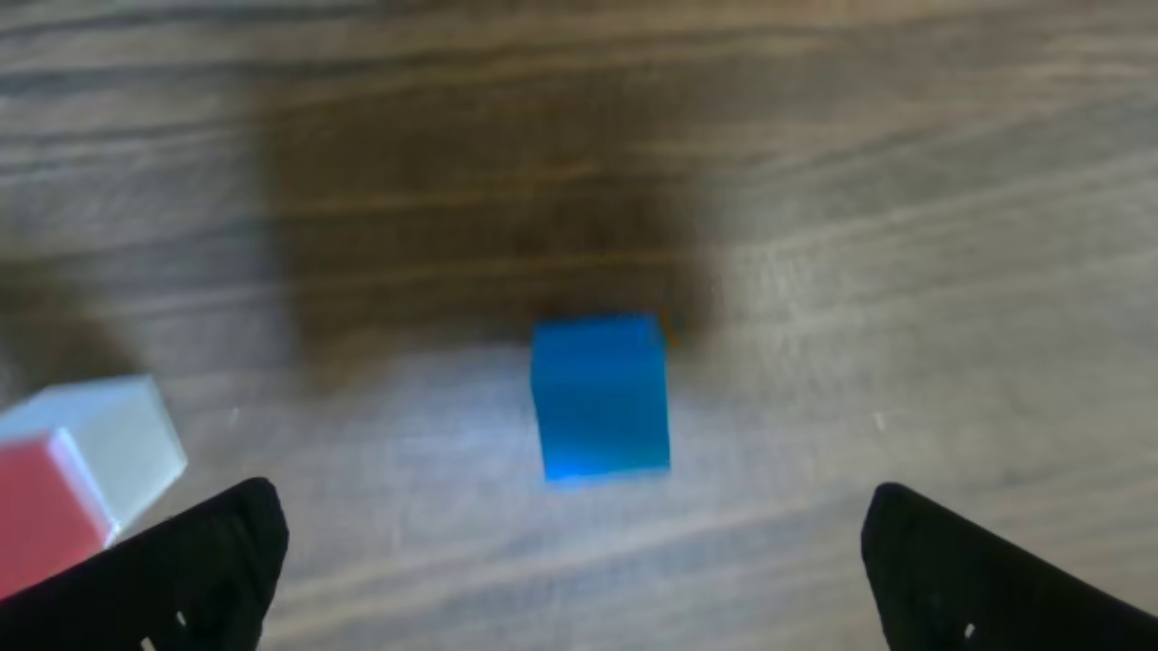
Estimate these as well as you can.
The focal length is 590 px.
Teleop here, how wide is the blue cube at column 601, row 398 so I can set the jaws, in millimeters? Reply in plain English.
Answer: Edge to edge, the blue cube at column 601, row 398 spans 25 millimeters.
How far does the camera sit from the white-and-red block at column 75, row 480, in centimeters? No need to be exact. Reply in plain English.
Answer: From the lens, the white-and-red block at column 75, row 480 is about 12 centimeters away.
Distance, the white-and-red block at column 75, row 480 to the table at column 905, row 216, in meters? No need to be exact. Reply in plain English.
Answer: The segment joining the white-and-red block at column 75, row 480 and the table at column 905, row 216 has a length of 0.18 meters.
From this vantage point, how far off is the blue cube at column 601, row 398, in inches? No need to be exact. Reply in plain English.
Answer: The camera is separated from the blue cube at column 601, row 398 by 4 inches.
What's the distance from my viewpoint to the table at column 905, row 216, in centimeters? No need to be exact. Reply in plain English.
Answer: From the lens, the table at column 905, row 216 is about 13 centimeters away.
